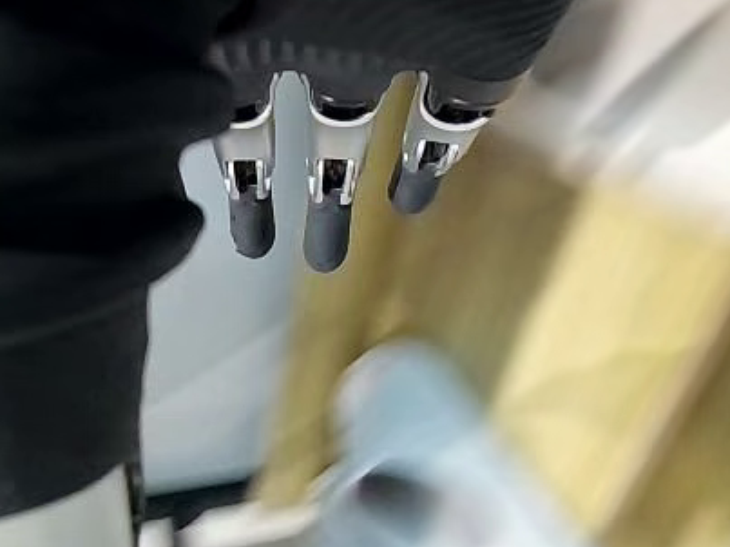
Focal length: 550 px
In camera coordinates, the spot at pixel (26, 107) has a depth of 39 millimeters.
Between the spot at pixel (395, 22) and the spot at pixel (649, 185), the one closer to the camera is the spot at pixel (395, 22).
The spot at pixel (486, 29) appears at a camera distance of 69 millimeters.
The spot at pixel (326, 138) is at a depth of 132 millimeters.
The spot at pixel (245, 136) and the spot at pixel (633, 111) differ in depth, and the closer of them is the spot at pixel (245, 136).
